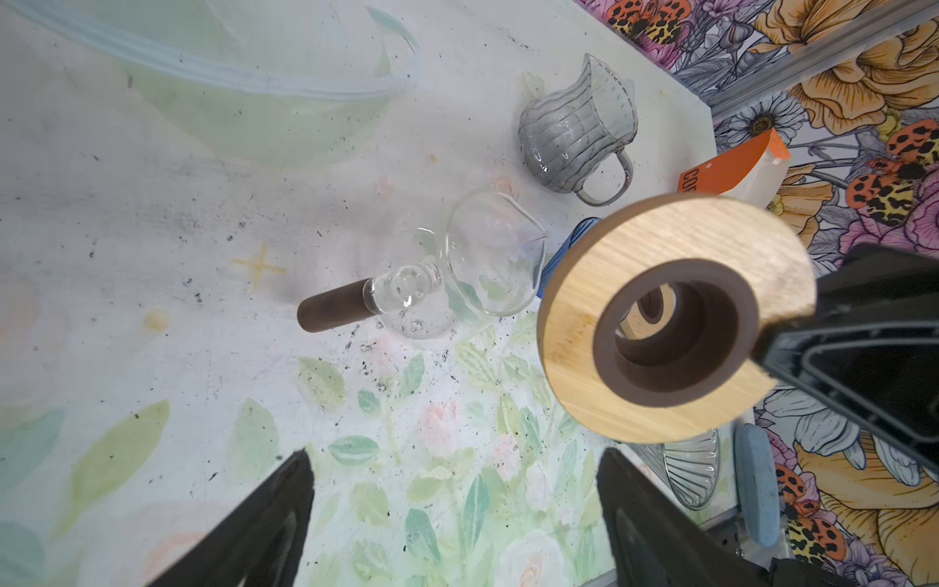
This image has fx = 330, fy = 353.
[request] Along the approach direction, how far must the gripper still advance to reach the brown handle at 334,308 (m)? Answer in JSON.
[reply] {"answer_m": 0.104}
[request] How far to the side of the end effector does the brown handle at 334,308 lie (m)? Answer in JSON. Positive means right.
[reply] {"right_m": -0.070}
